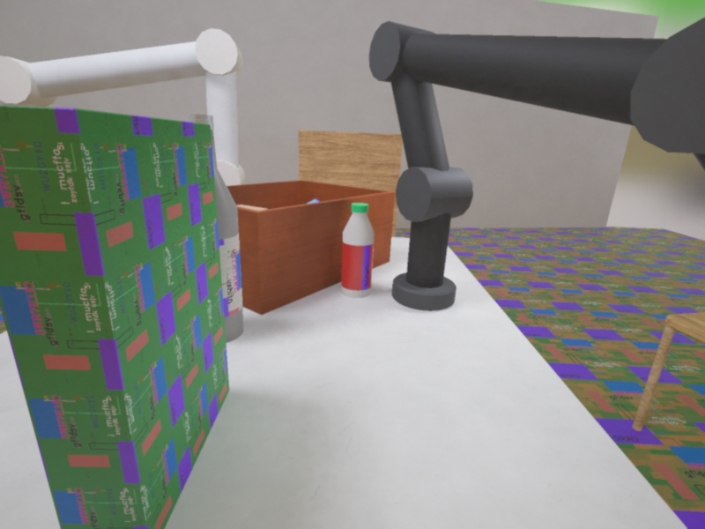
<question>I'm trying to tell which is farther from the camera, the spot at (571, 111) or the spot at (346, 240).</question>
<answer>The spot at (346, 240), by depth.</answer>
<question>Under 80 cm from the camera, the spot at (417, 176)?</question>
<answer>yes</answer>
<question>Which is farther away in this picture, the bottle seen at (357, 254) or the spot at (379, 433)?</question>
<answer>The bottle seen at (357, 254), by depth.</answer>
